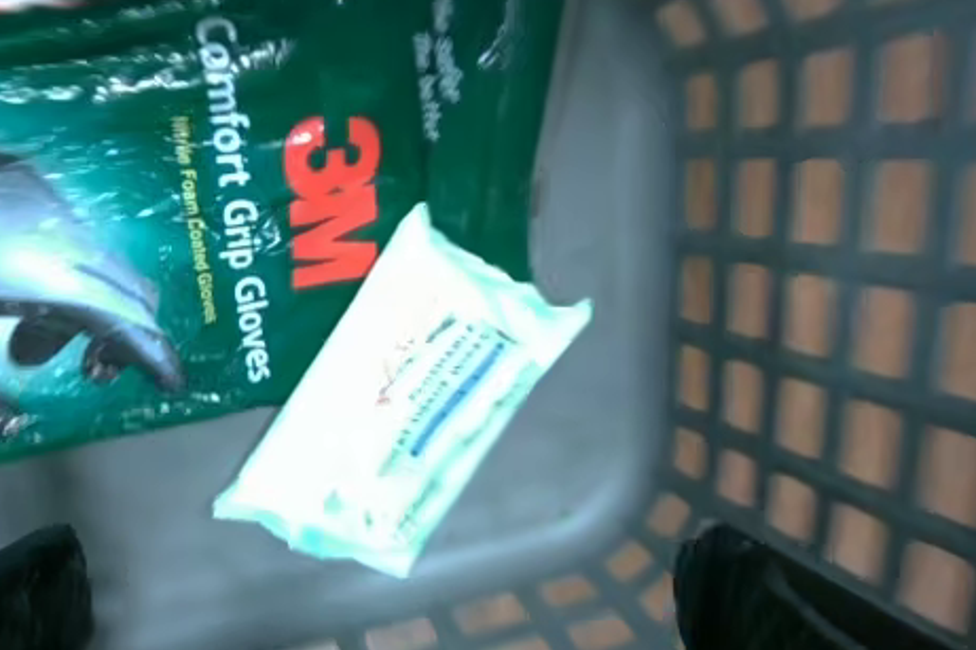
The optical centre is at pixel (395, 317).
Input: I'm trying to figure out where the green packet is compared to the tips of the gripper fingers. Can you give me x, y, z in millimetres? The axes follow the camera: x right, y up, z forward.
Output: -88, 63, 86
